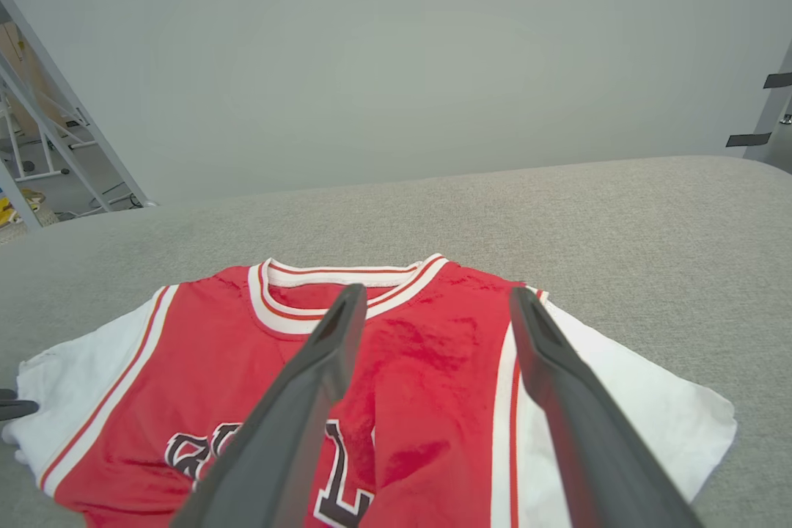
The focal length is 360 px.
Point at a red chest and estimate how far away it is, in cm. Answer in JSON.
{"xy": [199, 345], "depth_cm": 25.8}
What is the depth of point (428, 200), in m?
0.392
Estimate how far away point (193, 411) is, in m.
0.218
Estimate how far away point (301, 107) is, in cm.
61.2
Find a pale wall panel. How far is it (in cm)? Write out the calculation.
Position in the image: (396, 89)
Endpoints: (81, 101), (765, 101)
Size in pixels = 765 - 81 = 684 px
Physical size ≈ 117.3 cm
Distance from the camera = focal length × physical size / size in pixels = 360 × 117.3 / 684 = 61.7 cm
